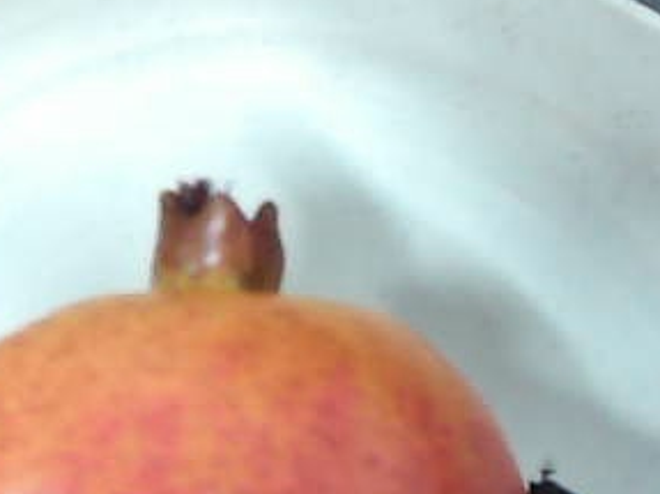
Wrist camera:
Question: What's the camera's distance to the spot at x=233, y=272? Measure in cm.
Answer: 11.6 cm

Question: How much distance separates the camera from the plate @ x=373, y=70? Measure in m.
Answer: 0.168 m

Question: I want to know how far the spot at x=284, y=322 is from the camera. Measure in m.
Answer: 0.108 m

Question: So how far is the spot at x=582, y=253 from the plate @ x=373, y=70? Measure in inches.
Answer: 1.7 in

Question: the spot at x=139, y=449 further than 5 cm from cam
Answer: yes

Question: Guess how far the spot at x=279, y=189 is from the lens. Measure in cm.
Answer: 17.1 cm

